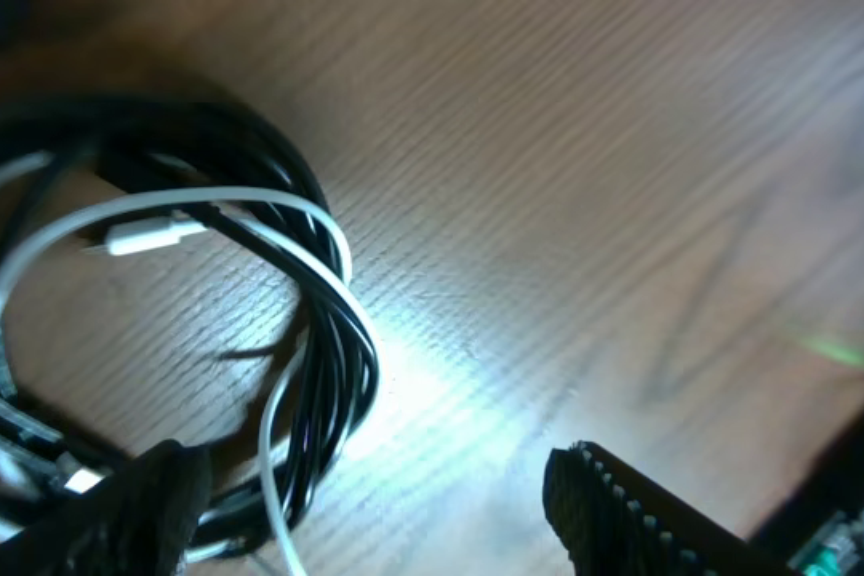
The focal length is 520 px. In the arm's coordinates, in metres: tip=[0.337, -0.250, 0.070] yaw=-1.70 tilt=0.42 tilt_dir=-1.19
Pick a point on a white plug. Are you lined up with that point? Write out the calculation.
White plug: pixel (136, 237)
Spot straight below the gripper: (286, 335)
Gap right in the picture ≈ -0.040 m
Gap up in the picture ≈ 0.035 m
Picture right, in the arm's axes = (cos(yaw), sin(yaw)) = (cos(-1.70), sin(-1.70)) = (-0.129, -0.992)
Picture up, in the arm's axes = (-sin(yaw), cos(yaw)) = (0.992, -0.129)
Move = gap right × picture right + gap up × picture up = -0.040 × (-0.129, -0.992) + 0.035 × (0.992, -0.129) = (0.040, 0.035) m
Goal = tip + move = (0.337, -0.250) + (0.040, 0.035) = (0.377, -0.215) m
Length of the move = √(0.040² + 0.035²) = 0.053 m
Lined up (within 0.02 m)? 0.053 ≥ 0.02, so no
